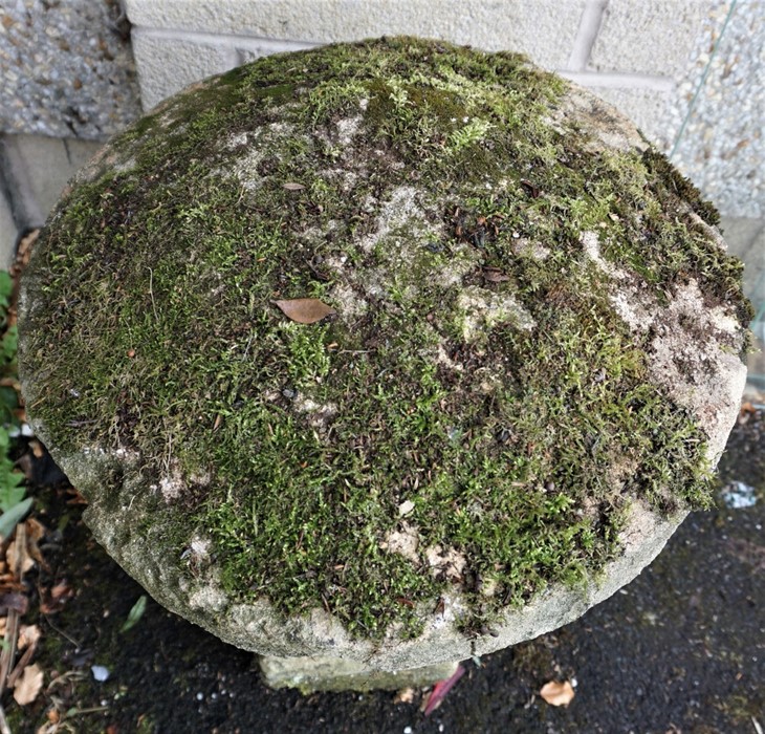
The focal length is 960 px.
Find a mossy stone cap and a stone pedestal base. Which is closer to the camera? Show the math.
Mossy stone cap: at (381, 352), depth ≈ 63.1 cm
Stone pedestal base: at (345, 674), depth ≈ 79.3 cm
Comparison: 63.1 < 79.3
Closer: mossy stone cap
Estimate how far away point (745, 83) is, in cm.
102.6
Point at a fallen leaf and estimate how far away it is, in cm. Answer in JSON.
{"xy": [305, 309], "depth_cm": 64.2}
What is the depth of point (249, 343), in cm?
63.5
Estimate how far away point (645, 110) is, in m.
1.036
